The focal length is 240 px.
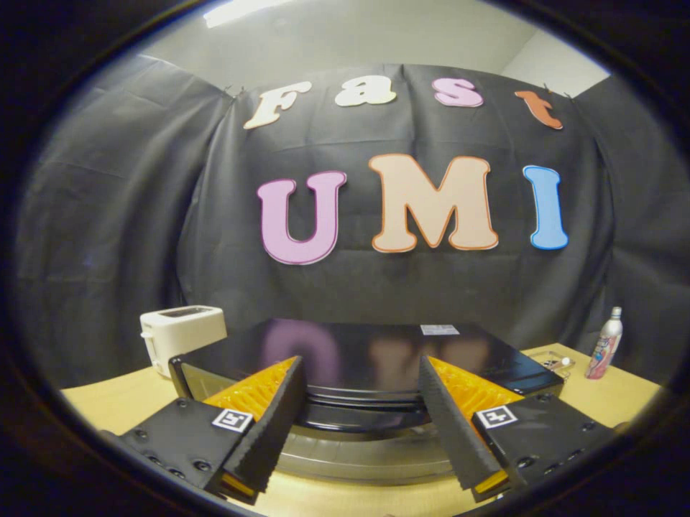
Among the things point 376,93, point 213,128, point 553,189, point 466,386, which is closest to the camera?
point 466,386

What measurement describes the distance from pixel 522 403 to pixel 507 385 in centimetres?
8.6

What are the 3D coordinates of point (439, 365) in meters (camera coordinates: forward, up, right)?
(0.124, -0.077, 0.058)

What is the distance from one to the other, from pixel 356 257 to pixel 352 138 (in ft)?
1.444

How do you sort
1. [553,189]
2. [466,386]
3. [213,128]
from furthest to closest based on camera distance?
[213,128]
[553,189]
[466,386]

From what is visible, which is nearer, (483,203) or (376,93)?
(483,203)

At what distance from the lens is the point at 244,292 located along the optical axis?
0.717 m

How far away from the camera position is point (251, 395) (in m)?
0.090

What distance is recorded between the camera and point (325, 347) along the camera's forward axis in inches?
9.20

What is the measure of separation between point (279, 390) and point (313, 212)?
621 millimetres

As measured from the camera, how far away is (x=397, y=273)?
60.8 centimetres

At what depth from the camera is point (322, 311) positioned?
65.4 cm

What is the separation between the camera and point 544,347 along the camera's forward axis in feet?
1.561

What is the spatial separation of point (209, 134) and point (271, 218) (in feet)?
2.149

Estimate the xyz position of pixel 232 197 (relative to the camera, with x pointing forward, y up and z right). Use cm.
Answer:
(75.1, 25.3, -40.6)

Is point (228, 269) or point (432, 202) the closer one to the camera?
point (432, 202)

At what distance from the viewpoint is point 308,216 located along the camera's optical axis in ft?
2.221

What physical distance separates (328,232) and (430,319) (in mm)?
395

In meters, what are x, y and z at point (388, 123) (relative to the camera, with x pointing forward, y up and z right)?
(0.640, 0.511, 0.129)

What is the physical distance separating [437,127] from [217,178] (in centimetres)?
81.6

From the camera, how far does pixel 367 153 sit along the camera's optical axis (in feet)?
2.111

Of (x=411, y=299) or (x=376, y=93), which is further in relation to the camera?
(x=376, y=93)

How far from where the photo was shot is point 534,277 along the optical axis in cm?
51.8
